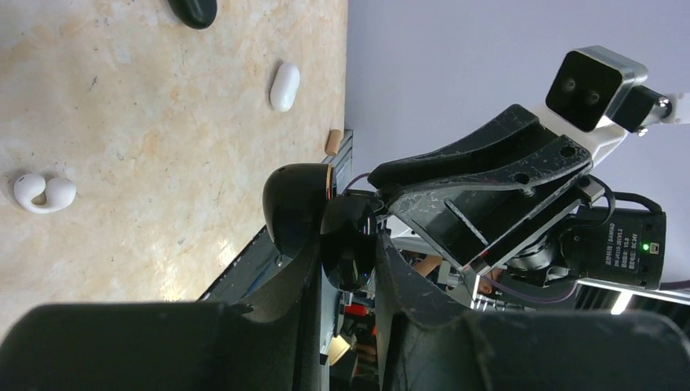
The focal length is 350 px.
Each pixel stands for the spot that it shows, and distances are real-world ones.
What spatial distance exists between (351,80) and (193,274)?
0.602 m

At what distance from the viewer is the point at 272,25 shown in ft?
1.404

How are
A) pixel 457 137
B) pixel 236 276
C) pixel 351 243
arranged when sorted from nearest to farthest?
pixel 351 243, pixel 236 276, pixel 457 137

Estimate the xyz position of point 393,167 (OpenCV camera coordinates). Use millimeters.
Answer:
(23, -15, 189)

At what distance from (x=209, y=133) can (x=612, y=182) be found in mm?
824

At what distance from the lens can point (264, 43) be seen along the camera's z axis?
1.361 ft

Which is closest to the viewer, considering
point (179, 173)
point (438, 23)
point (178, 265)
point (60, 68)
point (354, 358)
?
point (60, 68)

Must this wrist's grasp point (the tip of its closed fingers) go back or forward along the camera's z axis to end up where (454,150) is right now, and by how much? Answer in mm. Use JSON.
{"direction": "forward", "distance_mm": 62}

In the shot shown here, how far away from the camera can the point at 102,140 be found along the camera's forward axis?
0.235 meters

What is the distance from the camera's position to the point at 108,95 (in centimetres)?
23.3

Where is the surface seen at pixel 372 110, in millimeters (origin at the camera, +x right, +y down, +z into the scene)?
(51, -203, 840)

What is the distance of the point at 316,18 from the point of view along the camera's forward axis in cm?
55.8

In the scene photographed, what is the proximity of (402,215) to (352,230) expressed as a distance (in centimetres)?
6.4

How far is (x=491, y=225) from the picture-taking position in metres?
0.213

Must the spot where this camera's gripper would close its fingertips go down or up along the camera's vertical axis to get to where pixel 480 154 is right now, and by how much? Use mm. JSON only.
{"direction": "up", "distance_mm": 45}

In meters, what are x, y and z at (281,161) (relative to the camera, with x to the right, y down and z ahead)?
(-0.102, -0.050, 0.518)

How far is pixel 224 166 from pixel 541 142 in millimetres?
301

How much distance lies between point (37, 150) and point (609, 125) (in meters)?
0.345

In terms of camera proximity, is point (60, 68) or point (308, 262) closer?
point (308, 262)

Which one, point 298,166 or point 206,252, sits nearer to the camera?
point 298,166

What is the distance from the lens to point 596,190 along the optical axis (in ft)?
0.668

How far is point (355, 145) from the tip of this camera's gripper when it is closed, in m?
0.762

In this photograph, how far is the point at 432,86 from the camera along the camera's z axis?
0.775 m

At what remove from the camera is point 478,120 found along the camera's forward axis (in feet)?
2.560

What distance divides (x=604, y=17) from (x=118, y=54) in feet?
2.517

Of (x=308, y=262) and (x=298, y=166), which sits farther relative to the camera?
(x=298, y=166)

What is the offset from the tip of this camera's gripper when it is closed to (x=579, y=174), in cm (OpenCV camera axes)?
(13.4, -3.1, 5.4)
